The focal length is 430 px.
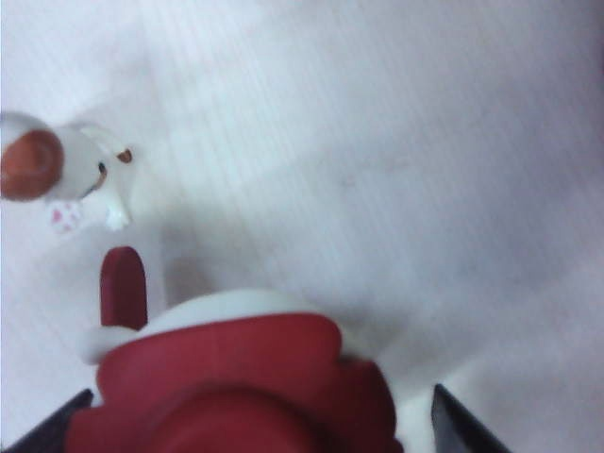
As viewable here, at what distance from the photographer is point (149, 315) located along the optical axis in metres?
0.14

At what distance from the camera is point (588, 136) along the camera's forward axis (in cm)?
15.1

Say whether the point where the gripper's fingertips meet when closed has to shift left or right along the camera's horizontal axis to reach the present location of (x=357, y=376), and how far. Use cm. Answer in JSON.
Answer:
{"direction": "right", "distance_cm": 1.8}

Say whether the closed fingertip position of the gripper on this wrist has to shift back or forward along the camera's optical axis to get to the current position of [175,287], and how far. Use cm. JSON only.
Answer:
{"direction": "forward", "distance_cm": 4.2}

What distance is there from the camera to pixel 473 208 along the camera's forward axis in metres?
0.15

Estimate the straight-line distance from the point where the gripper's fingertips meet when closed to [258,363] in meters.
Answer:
0.02

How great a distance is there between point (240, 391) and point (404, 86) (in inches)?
4.49

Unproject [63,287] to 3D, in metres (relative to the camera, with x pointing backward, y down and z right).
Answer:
(-0.136, 0.020, -0.077)

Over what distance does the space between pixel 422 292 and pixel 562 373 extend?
5.6 centimetres

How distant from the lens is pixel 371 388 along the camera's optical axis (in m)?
0.08

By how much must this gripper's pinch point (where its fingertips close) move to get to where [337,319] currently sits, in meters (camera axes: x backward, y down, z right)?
(-0.046, -0.006, 0.019)

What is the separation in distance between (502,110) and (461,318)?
0.238ft

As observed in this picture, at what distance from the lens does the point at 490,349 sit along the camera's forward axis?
146 millimetres

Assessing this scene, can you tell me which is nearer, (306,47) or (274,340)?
(274,340)

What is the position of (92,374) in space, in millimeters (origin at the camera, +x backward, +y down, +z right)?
(-135, 47, -68)

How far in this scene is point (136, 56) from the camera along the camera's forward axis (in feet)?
0.46

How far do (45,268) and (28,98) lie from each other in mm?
54

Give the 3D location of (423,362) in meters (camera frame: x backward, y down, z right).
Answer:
(-0.144, 0.046, 0.039)

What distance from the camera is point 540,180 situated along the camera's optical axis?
0.489ft

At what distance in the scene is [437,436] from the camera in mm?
96

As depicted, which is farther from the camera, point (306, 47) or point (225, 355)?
point (306, 47)

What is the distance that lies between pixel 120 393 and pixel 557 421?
14.2 cm

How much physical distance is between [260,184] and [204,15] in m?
0.06

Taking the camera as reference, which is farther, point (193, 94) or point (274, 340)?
point (193, 94)

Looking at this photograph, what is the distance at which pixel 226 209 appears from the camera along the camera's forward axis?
14.0cm
